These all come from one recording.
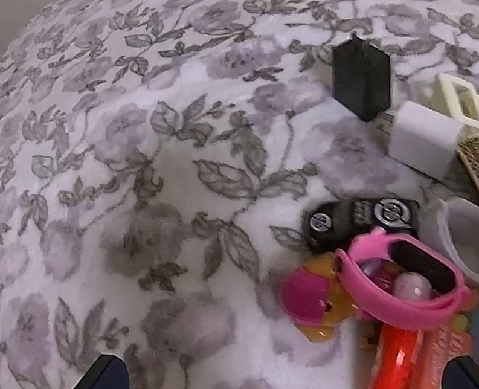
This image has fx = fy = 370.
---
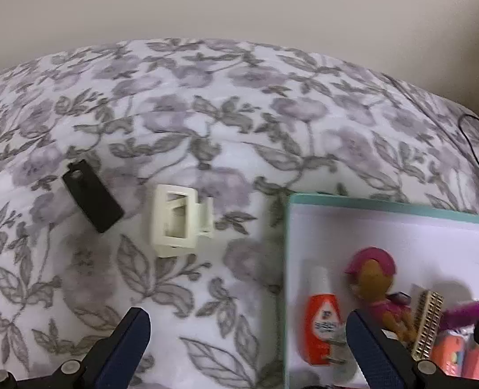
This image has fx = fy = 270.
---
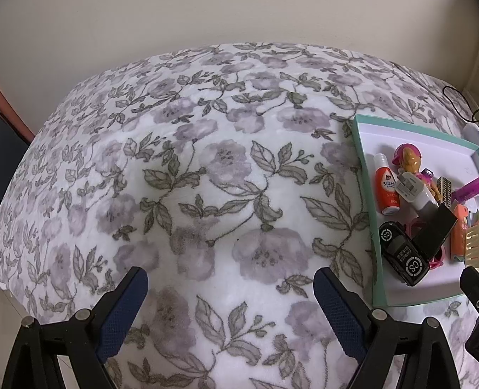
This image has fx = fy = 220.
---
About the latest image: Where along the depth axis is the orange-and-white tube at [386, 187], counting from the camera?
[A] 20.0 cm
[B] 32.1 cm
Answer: [A] 20.0 cm
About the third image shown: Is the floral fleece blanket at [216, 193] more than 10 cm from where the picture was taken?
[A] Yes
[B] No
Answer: [A] Yes
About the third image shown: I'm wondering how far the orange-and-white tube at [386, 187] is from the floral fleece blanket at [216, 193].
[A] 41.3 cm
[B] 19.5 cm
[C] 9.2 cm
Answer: [B] 19.5 cm
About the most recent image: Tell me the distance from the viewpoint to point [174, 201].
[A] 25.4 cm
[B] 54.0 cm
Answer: [A] 25.4 cm
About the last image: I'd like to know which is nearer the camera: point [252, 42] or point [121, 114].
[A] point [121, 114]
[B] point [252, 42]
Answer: [A] point [121, 114]
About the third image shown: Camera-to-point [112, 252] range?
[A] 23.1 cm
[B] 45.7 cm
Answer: [A] 23.1 cm
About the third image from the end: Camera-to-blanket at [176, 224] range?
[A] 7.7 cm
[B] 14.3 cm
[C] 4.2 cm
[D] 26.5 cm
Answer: [D] 26.5 cm
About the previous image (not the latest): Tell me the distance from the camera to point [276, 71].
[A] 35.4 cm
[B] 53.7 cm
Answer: [A] 35.4 cm
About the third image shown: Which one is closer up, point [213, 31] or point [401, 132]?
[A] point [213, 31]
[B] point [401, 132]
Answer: [B] point [401, 132]
